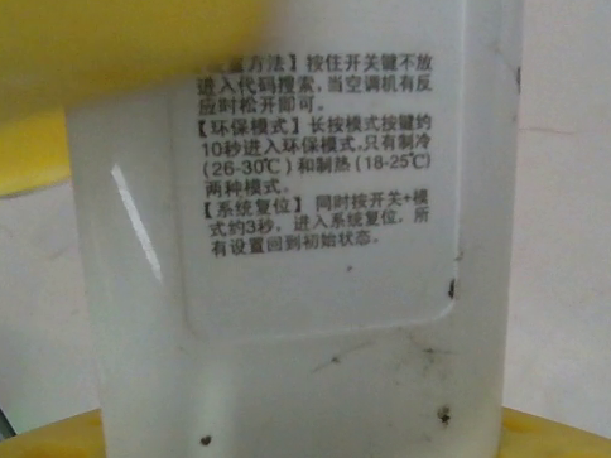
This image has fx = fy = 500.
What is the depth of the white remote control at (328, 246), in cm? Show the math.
True size ~ 5.1 cm
Edges: (81, 246), (510, 246)
Size in the image = 510 - 81 = 429 px
Distance from the camera = focal length * true size / size in the image = 500 * 5.1 / 429 = 5.9 cm
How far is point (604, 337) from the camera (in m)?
0.278
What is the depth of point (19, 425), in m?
0.397
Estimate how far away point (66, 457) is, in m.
0.071
